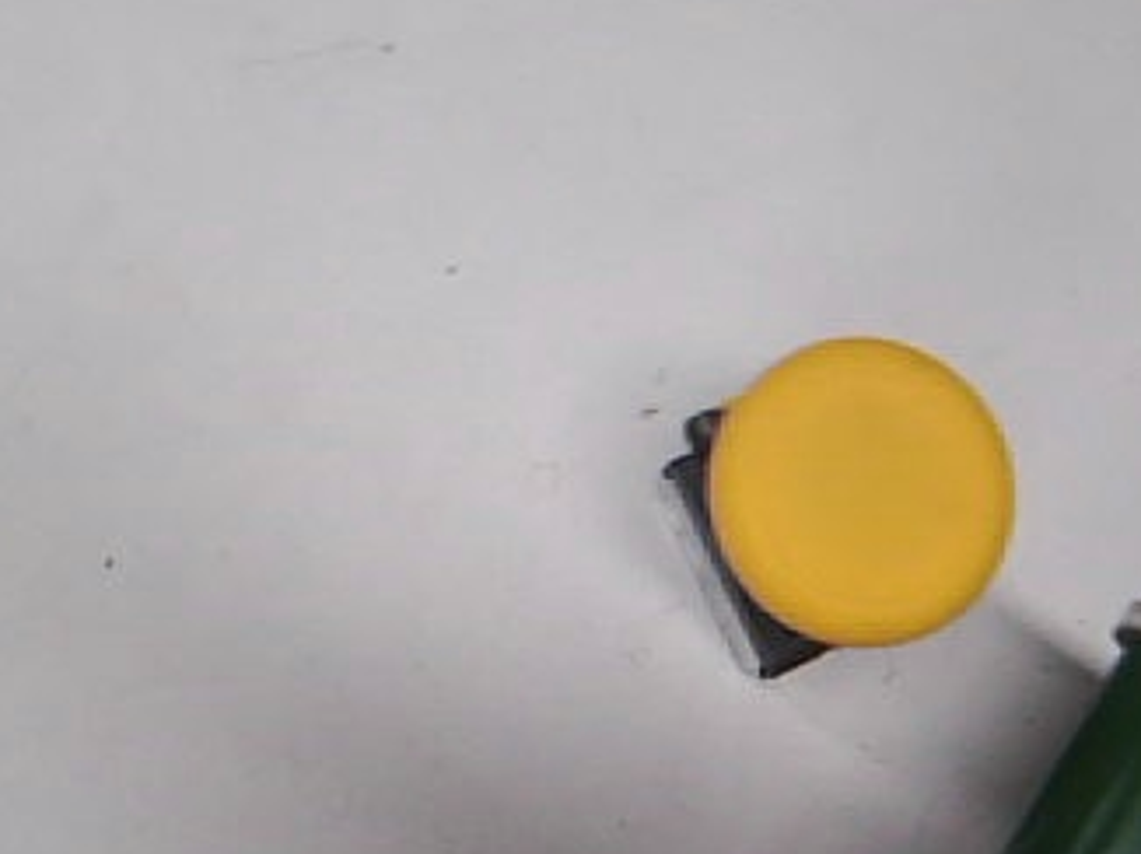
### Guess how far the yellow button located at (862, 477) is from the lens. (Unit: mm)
around 210 mm

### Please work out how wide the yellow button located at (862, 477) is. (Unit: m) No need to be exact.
around 0.04 m

